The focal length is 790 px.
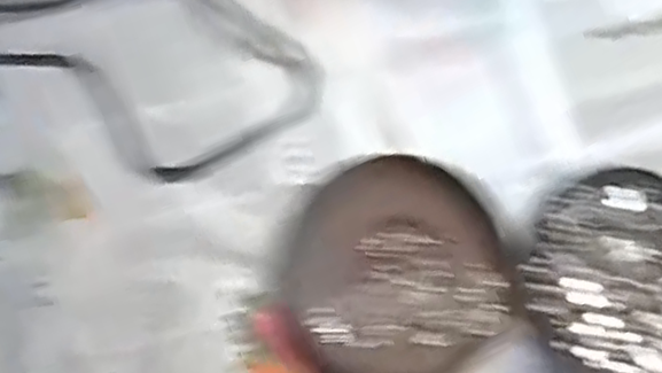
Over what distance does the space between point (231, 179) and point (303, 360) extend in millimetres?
104

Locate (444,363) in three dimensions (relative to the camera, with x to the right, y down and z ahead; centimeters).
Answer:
(5.6, 8.7, 38.9)

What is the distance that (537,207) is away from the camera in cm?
41.6

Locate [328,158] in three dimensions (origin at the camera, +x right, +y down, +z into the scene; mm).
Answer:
(-1, -15, 422)

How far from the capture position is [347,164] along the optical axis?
417 mm

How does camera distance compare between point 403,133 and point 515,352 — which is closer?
point 515,352

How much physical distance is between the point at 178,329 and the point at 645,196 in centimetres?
25.3

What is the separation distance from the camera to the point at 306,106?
0.44 meters

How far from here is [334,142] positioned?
428mm

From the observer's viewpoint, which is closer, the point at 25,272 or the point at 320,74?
the point at 25,272

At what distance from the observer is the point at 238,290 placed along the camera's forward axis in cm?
39.9

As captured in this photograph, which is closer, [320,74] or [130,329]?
[130,329]

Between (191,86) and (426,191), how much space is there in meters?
0.14

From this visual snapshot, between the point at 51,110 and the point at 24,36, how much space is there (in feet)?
0.15

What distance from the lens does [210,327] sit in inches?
15.50

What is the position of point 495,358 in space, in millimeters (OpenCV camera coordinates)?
(81, 85, 390)

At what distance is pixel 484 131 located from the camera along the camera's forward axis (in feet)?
1.44

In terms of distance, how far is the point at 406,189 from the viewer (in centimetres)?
41.2

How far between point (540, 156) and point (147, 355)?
23.4 centimetres

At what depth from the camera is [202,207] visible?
41.4 centimetres

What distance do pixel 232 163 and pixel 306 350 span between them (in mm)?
108
